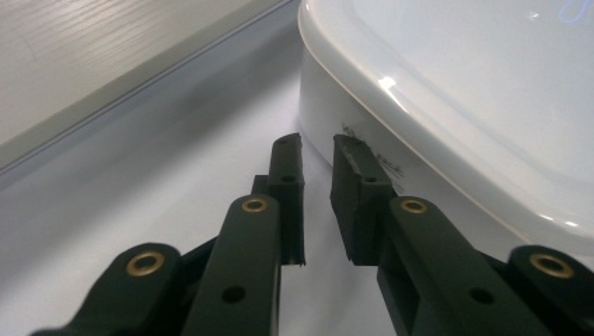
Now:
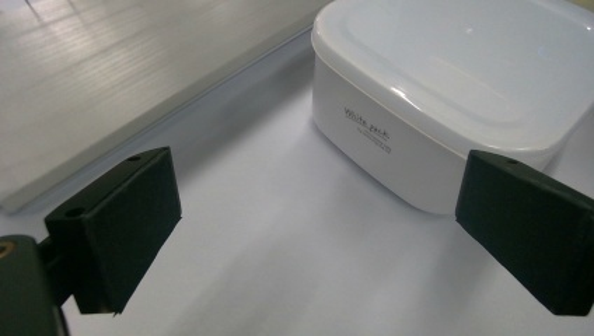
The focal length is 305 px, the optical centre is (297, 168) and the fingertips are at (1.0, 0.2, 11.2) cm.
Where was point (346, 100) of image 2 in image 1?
[345, 114]
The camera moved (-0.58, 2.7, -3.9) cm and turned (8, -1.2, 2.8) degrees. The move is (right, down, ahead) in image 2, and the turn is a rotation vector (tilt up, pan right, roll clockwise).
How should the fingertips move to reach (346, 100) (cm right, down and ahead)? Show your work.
Match in image 1: (345, 114)
Lens distortion: small
With the camera's turn undone = (345, 114) rotated by (-8, 1.2, -2.8) degrees = (349, 155)
Shift in y = 155 - 100 = 55 px
Pixels from centre = 155 - 168 = -13 px
Depth = (focal length × move down - pixels from centre × move ahead) / shift = (305 × 2.7 - (-13) × (-3.9)) / 55 = (823.5 - 50.7) / 55 = 772.8 / 55 = 14.1 cm
Right of the camera = (x - centre x) × depth / focal length = (346 - 297) × 14.1 / 305 = 2.3 cm
Down from the camera = (y - centre y) × depth / focal length = (100 - 168) × 14.1 / 305 = -3.1 cm
Offset = (right, down, depth) - fingertips = (2.3, -3.1, 14.1) - (1.0, 0.2, 11.2) = (1.3, -3.3, 2.9) cm
Would closing now pinch that exact spot? no
